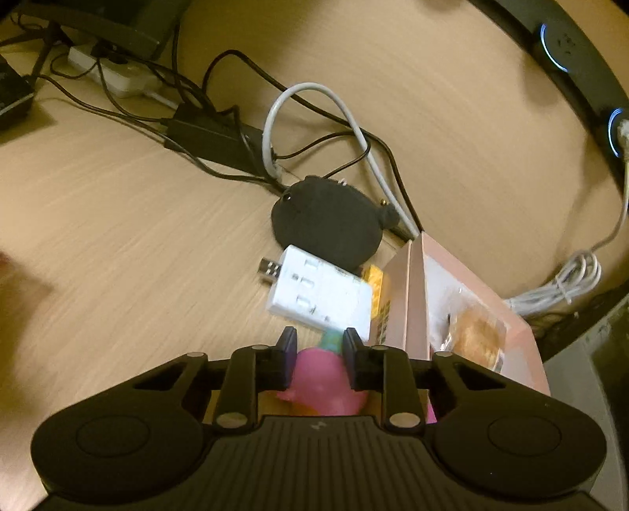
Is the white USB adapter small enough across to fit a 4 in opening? Yes
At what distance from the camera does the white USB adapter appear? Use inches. 7.9 in
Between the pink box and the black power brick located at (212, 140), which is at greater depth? The black power brick
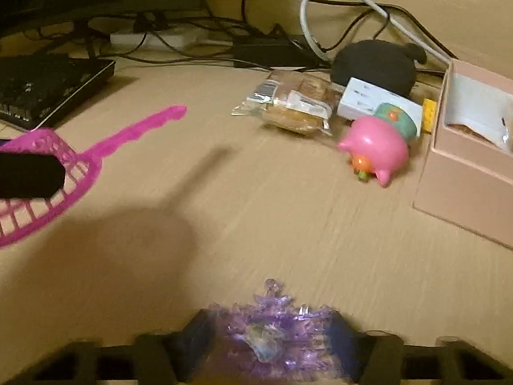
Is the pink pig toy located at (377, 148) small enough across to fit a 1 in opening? No
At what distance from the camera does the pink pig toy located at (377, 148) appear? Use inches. 9.2 in
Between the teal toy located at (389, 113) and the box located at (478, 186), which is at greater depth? The teal toy
